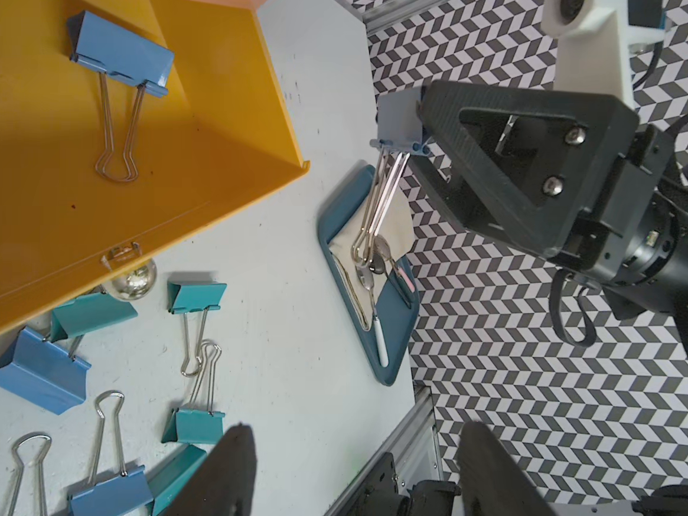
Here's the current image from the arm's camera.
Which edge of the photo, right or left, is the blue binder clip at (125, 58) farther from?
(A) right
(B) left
A
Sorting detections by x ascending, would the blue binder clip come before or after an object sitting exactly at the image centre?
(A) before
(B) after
A
